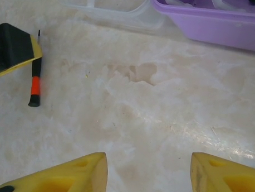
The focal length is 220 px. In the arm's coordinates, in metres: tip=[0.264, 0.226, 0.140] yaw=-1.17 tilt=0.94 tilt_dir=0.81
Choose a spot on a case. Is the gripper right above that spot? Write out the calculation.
Case: pixel (237, 27)
Spot straight below the gripper: (215, 165)
Gap right in the picture ≈ 0.040 m
Gap up in the picture ≈ 0.100 m
Picture right, in the arm's axes = (cos(yaw), sin(yaw)) = (cos(-1.17), sin(-1.17)) = (0.390, -0.921)
Picture up, in the arm's axes = (-sin(yaw), cos(yaw)) = (0.921, 0.390)
Move = gap right × picture right + gap up × picture up = 0.040 × (0.390, -0.921) + 0.100 × (0.921, 0.390) = (0.108, 0.002) m
New position = tip + move = (0.264, 0.226) + (0.108, 0.002) = (0.372, 0.228) m
Distance to move = √(0.108² + 0.002²) = 0.108 m
Lined up (within 0.02 m)? 0.108 ≥ 0.02, so no
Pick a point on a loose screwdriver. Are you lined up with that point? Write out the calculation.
Loose screwdriver: pixel (35, 86)
Spot straight below the gripper: (215, 165)
Gap right in the picture ≈ -0.261 m
Gap up in the picture ≈ 0.117 m
Picture right, in the arm's axes = (cos(yaw), sin(yaw)) = (cos(-1.17), sin(-1.17)) = (0.390, -0.921)
Picture up, in the arm's axes = (-sin(yaw), cos(yaw)) = (0.921, 0.390)
Move = gap right × picture right + gap up × picture up = -0.261 × (0.390, -0.921) + 0.117 × (0.921, 0.390) = (0.006, 0.286) m
New position = tip + move = (0.264, 0.226) + (0.006, 0.286) = (0.270, 0.512) m
Distance to move = √(0.006² + 0.286²) = 0.286 m
Lined up (within 0.02 m)? 0.286 ≥ 0.02, so no
